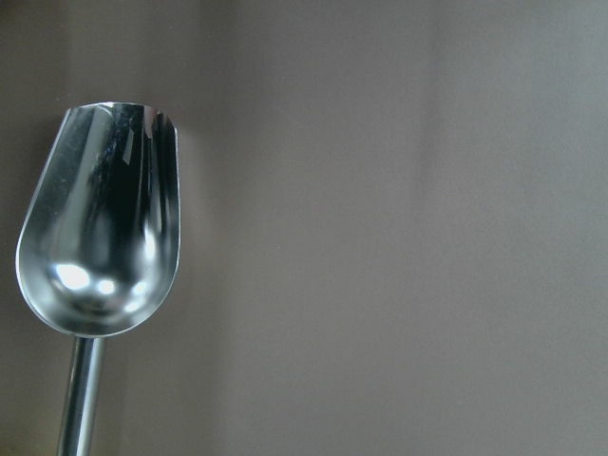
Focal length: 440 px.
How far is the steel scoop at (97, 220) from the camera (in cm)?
28.2
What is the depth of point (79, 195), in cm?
27.4
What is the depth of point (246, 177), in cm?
30.4
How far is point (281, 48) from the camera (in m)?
0.293
